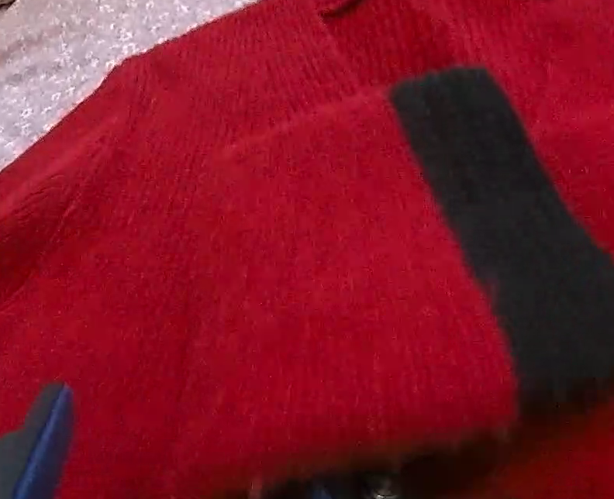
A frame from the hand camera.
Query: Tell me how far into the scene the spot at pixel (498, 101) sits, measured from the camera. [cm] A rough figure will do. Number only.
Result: 13
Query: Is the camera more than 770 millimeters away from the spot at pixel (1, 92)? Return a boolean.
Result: False
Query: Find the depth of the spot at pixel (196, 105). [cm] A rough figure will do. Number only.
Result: 21
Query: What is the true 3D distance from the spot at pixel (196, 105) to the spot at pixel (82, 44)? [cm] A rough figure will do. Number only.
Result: 20
